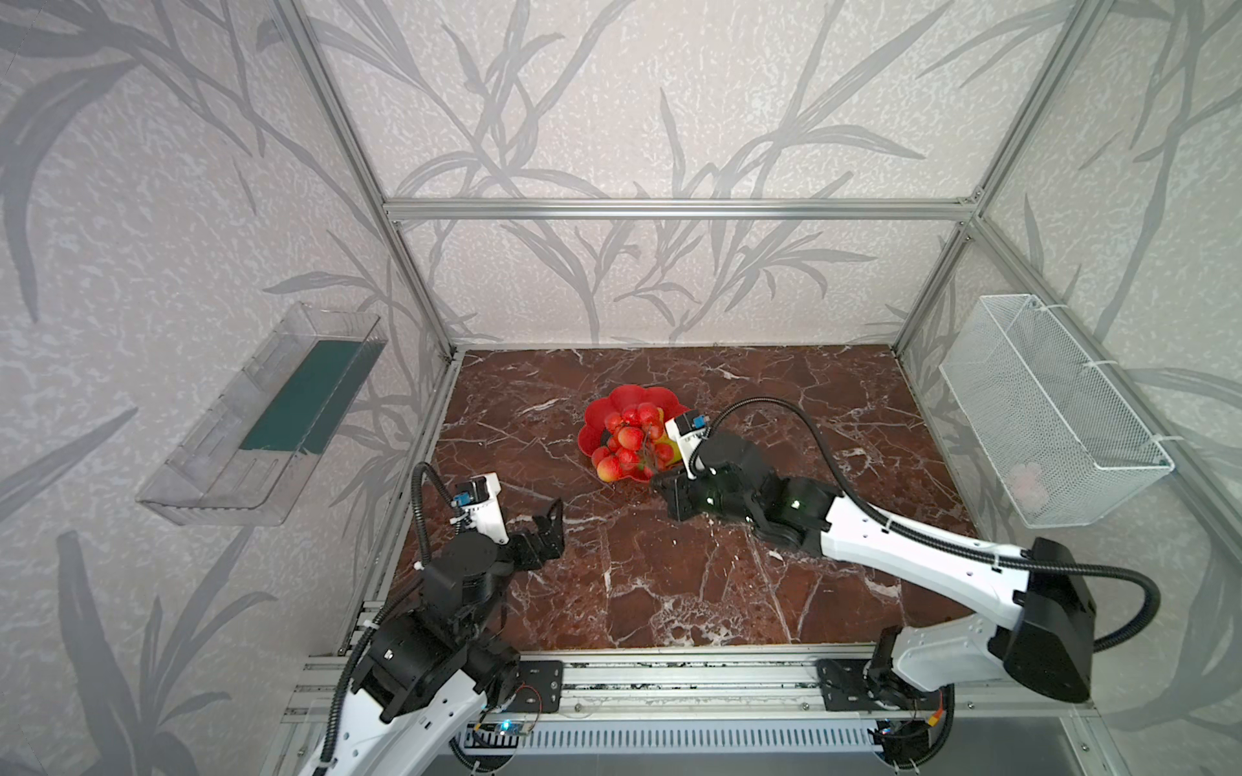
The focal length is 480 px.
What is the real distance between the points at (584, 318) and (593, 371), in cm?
14.2
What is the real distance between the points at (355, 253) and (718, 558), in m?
0.901
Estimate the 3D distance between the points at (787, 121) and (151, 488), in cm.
105.5
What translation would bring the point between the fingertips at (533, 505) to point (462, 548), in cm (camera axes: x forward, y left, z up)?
-20.3, 2.6, 0.3
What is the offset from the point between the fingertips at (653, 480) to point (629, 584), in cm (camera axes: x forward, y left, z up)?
10.7, 4.4, -20.9
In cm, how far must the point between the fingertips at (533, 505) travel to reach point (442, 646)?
24.5
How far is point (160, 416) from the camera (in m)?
0.553
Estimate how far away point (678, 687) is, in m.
0.769
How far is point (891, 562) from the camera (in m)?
0.495
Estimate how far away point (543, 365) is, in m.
1.205
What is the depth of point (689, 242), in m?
1.051
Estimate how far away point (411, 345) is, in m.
1.121
